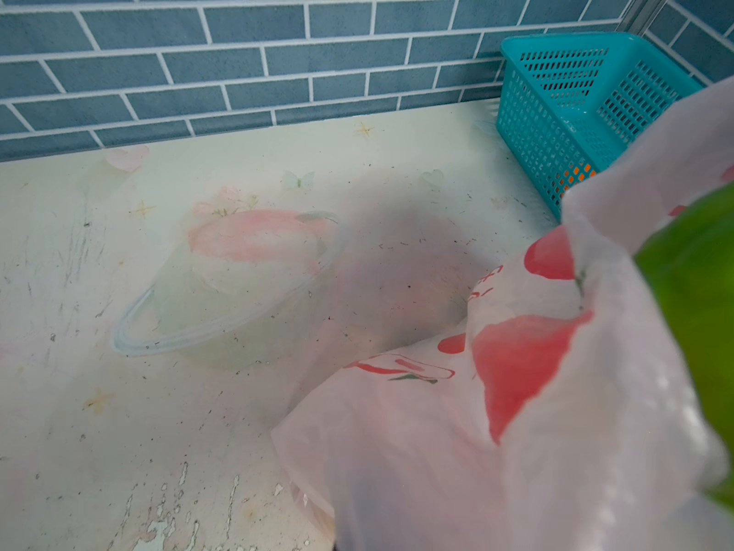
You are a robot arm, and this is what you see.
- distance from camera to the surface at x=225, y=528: 24.2 centimetres
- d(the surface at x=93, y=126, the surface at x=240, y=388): 41.4 centimetres
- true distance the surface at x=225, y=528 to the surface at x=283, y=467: 6.0 centimetres
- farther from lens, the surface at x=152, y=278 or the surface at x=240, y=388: The surface at x=152, y=278
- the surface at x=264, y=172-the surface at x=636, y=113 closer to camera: The surface at x=264, y=172
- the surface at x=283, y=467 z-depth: 26.4 centimetres
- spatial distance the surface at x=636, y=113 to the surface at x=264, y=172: 59.5 centimetres
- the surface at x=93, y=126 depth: 44.6 centimetres
